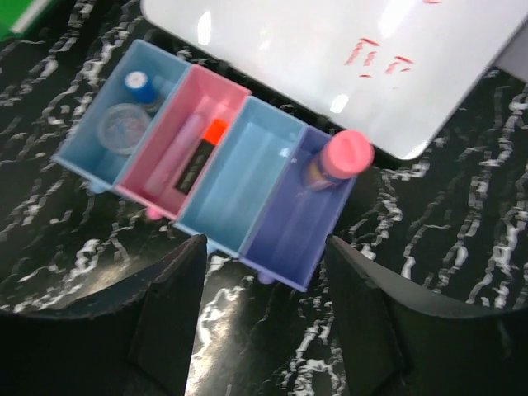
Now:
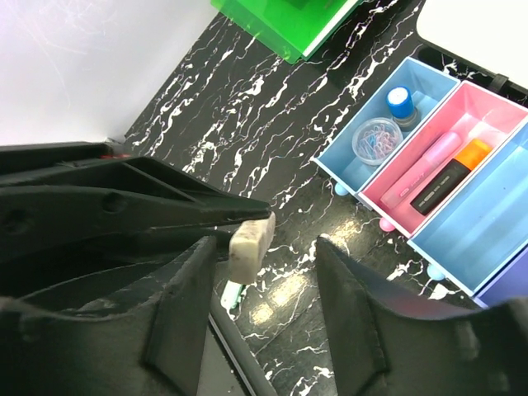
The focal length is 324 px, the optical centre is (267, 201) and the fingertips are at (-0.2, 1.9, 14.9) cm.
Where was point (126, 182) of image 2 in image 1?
out of view
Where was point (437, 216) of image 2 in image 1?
[198, 193]
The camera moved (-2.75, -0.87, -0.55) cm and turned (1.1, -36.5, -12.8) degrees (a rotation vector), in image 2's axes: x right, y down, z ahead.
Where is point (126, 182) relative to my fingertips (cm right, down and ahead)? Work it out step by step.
Match in image 1: out of view, so can't triangulate
Estimated depth ≈ 16.1 cm
Right of the camera = (x - centre x) * depth / focal length = (126 - 267) * 16.1 / 324 = -7.0 cm
Down from the camera = (y - centre y) * depth / focal length = (182 - 201) * 16.1 / 324 = -0.9 cm
Offset = (right, down, depth) - fingertips = (-7.0, -0.9, 16.1) - (-0.2, 1.9, 14.9) = (-6.8, -2.8, 1.2) cm
Between the fingers? no
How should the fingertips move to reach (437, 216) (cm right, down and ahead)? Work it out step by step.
Match in image 1: (198, 193)
Lens distortion: small, but the point shifts too little to triangulate reliably
Estimated depth ≈ 33.7 cm
Right of the camera ≈ 17.9 cm
Down from the camera ≈ 1.6 cm
Offset = (right, down, depth) - fingertips = (17.9, 1.6, 33.7) - (-0.2, 1.9, 14.9) = (18.1, -0.3, 18.8) cm
Between the fingers? no
